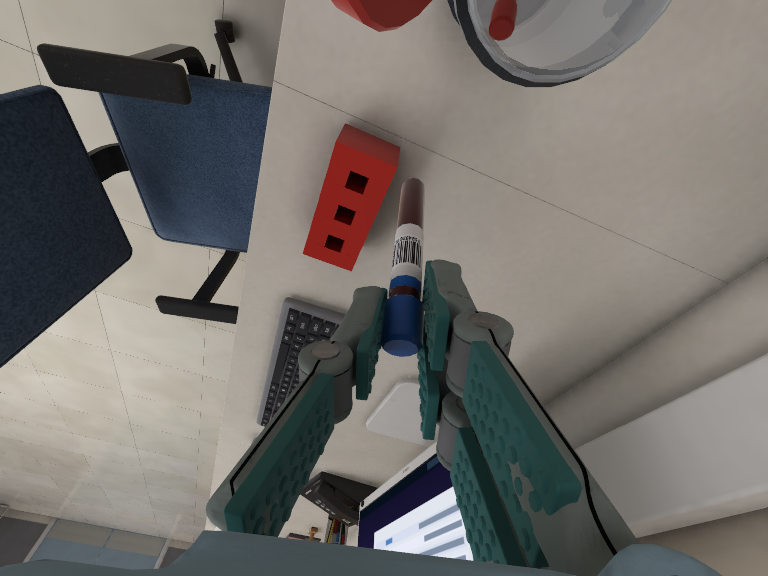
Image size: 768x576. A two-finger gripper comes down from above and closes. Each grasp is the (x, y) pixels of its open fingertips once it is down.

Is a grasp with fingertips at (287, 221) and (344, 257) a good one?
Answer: No

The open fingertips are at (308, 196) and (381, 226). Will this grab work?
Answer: Yes

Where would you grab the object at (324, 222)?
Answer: [[313, 186], [383, 214]]

